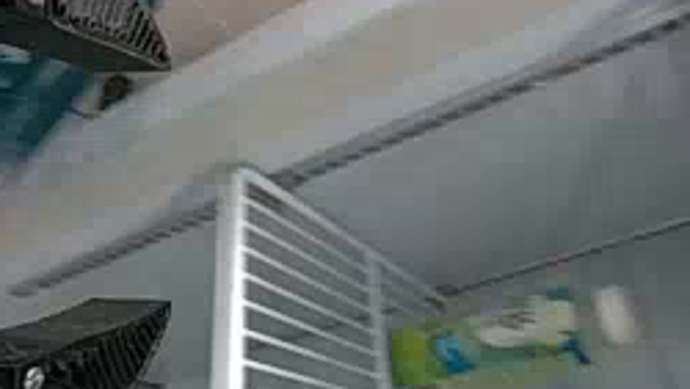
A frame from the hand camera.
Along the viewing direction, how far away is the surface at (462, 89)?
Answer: 34.3 centimeters.
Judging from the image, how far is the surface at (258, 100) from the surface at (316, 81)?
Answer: 3.6 centimeters.
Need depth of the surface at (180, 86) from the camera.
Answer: 35.7 centimeters.
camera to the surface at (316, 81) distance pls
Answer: 33.0 centimeters.
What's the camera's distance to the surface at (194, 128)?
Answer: 35.8 centimeters.
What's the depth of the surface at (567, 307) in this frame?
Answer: 40.1 centimeters.
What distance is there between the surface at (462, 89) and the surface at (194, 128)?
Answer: 15.9 centimeters.
